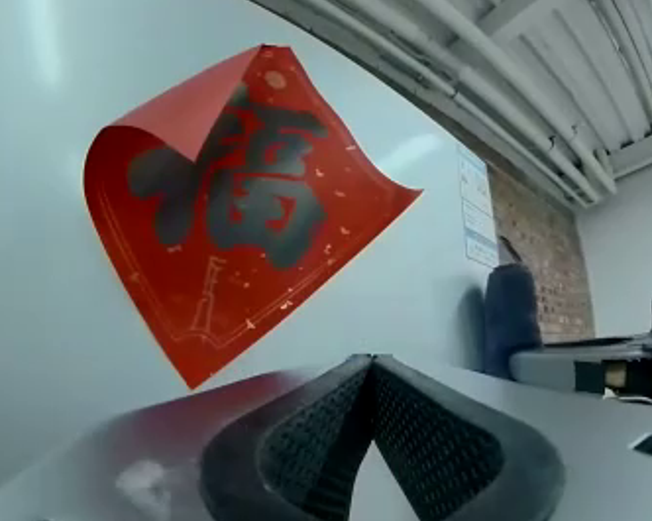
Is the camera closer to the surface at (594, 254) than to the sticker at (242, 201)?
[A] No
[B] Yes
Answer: [A] No
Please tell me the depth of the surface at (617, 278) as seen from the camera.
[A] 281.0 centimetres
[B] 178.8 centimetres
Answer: [B] 178.8 centimetres
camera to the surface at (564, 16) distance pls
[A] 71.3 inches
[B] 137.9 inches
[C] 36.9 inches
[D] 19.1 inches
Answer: [C] 36.9 inches
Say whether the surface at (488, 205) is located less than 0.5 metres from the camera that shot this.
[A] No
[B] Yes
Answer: [B] Yes
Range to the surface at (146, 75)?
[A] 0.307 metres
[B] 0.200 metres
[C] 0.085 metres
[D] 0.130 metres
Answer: [D] 0.130 metres
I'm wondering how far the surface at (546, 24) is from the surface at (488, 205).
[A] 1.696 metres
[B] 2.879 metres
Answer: [A] 1.696 metres
